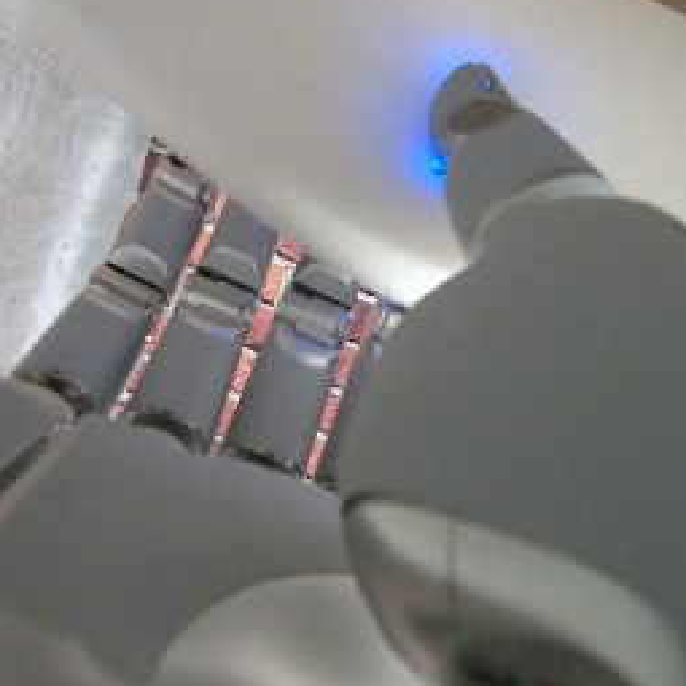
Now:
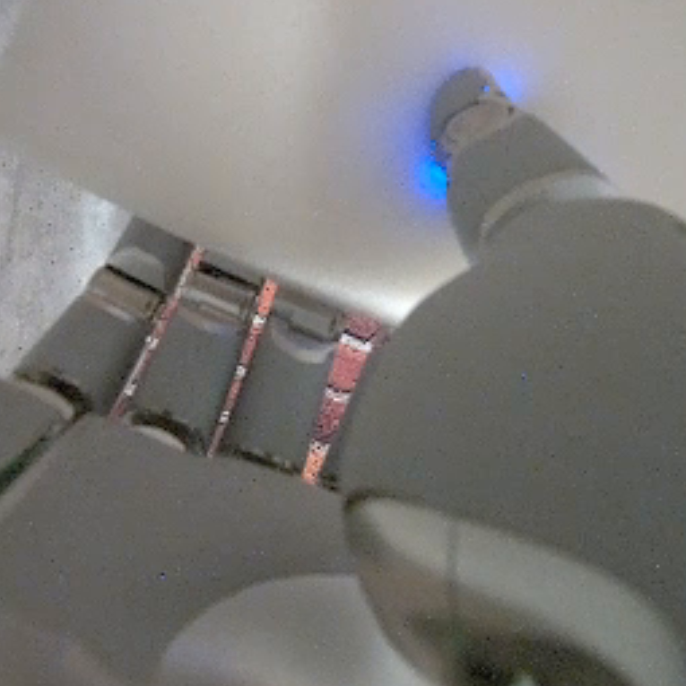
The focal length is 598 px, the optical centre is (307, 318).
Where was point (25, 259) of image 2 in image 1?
out of view
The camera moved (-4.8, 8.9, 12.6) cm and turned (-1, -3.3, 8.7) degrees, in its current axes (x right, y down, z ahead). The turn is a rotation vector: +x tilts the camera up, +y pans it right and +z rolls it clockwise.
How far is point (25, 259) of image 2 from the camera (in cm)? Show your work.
Match in image 1: out of view, so can't triangulate
Depth by eye ≈ 72.0 cm
